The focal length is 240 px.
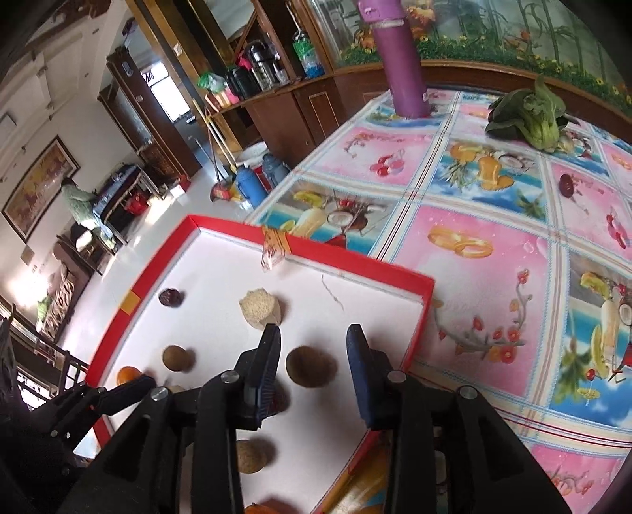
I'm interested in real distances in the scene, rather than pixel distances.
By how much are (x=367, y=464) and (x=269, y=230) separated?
17.4 centimetres

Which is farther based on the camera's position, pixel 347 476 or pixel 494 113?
pixel 494 113

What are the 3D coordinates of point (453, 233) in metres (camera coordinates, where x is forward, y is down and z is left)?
(0.169, -0.027, -0.111)

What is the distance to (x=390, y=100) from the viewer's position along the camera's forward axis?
1.205 ft

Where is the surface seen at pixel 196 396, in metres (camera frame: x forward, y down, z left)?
(0.069, 0.045, 0.041)

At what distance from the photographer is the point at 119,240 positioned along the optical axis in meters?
2.727

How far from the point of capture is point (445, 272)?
153 millimetres

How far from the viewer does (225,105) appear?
1.382 m

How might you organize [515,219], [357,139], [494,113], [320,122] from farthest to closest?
[320,122]
[357,139]
[494,113]
[515,219]

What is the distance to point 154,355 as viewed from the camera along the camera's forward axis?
182 millimetres

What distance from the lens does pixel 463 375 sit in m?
0.111

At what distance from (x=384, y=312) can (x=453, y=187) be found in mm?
145

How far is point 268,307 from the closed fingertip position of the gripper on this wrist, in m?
0.043

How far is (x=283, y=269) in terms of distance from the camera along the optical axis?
196 millimetres

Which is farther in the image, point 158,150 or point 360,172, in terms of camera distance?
point 158,150

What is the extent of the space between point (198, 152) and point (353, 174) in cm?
391.2

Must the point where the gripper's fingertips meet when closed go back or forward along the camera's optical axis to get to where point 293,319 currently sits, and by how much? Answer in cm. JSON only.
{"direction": "forward", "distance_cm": 3.7}

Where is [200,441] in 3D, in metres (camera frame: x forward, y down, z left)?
(0.047, 0.046, 0.030)

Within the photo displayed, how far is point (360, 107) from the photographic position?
43.09 inches

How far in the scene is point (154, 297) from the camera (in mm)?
231

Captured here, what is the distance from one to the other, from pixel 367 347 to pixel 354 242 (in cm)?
11.6

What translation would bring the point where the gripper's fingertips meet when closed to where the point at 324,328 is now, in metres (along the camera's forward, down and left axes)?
(0.027, 0.004, -0.006)

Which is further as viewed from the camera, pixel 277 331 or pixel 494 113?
pixel 494 113

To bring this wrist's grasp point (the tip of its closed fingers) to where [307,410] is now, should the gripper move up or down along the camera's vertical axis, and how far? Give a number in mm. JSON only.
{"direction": "down", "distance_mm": 48}

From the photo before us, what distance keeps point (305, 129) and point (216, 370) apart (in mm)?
1384

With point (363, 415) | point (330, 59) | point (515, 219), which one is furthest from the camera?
point (330, 59)

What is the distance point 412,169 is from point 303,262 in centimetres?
15.9
